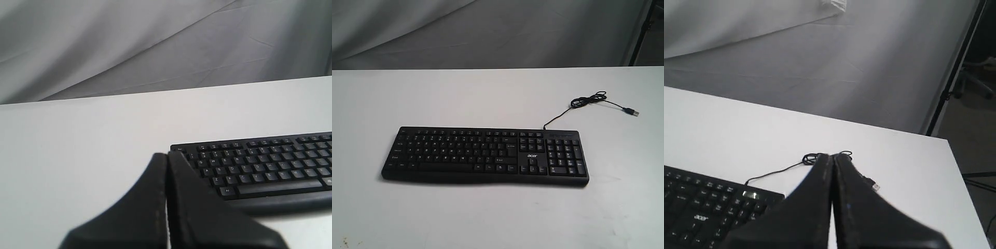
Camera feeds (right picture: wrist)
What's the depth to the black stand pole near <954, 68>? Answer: That's 103.2 centimetres.
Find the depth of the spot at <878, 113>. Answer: Around 120.6 centimetres.
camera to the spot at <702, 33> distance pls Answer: About 113.4 centimetres from the camera.
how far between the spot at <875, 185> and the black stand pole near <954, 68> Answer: They're about 72.3 centimetres apart.
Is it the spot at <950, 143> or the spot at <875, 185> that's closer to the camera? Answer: The spot at <875, 185>, I think.
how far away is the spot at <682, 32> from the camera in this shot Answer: Close to 114.0 centimetres.
